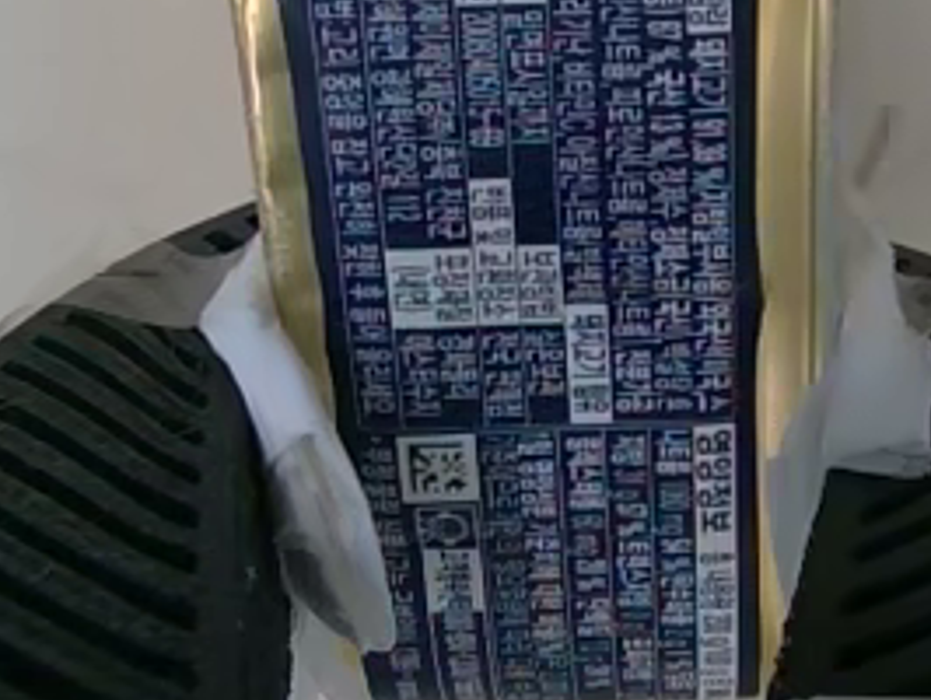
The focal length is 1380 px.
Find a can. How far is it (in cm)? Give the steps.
Position in the image: (544, 103)
Opposite edges: (264, 253), (830, 212)
Size in pixels = sqrt((830 - 264)^2 + (253 - 212)^2) = 567 px
Actual size: about 4.3 cm
Distance = focal length * actual size / size in pixels = 1380 * 4.3 / 567 = 10.5 cm
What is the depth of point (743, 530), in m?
0.114
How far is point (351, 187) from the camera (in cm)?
10.2
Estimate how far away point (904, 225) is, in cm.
21.4
